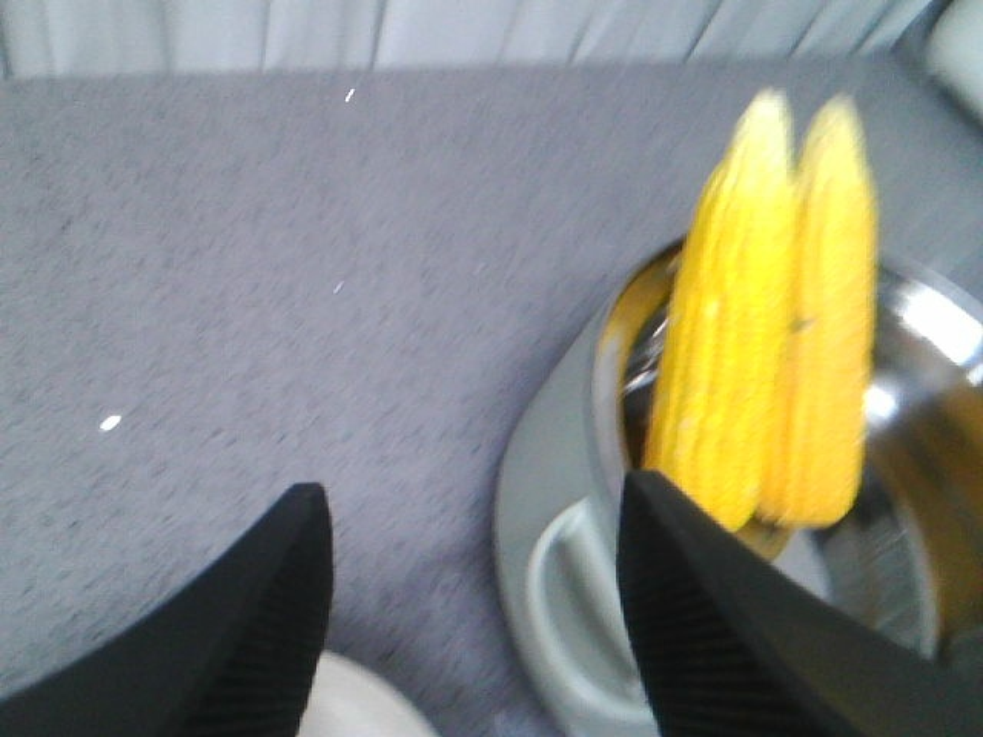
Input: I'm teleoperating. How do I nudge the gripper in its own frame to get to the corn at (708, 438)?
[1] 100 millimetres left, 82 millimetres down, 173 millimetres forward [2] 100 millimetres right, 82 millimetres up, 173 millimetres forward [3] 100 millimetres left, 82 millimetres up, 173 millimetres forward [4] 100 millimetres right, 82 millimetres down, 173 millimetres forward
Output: 4
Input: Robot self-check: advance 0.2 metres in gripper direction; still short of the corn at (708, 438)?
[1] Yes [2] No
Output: 2
